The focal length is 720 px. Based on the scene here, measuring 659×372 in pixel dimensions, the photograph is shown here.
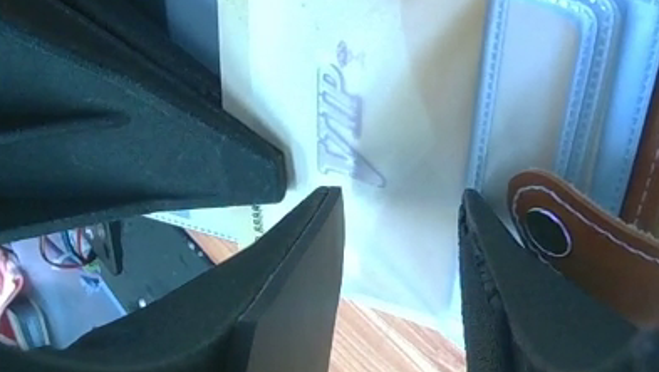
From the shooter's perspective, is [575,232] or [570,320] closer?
[570,320]

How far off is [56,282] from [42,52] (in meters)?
0.548

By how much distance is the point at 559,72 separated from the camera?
0.120m

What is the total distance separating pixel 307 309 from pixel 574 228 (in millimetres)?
46

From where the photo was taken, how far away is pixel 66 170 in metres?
0.164

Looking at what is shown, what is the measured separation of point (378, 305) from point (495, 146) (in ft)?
0.200

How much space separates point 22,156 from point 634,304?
0.418 feet

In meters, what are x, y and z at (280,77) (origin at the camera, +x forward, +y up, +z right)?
(0.154, 0.023, -0.010)

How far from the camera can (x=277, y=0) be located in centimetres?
14.5

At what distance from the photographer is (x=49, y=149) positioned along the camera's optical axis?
161 millimetres

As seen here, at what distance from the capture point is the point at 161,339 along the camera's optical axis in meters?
0.077

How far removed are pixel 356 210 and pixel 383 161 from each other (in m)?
0.017

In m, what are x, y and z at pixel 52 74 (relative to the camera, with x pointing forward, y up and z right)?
(0.149, 0.022, -0.054)

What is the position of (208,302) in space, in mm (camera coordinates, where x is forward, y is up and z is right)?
(90, -14, -14)

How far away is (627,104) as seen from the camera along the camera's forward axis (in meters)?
0.115

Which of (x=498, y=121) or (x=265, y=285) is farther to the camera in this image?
(x=498, y=121)

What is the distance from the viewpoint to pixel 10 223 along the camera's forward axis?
0.165 metres

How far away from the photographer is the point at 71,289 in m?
0.612

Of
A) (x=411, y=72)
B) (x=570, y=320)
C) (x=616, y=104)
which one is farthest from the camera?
(x=411, y=72)

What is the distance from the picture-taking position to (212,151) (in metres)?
0.157

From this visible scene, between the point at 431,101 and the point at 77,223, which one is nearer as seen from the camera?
the point at 431,101

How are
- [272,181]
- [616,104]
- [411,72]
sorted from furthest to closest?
[272,181]
[411,72]
[616,104]

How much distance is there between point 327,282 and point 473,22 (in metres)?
0.053
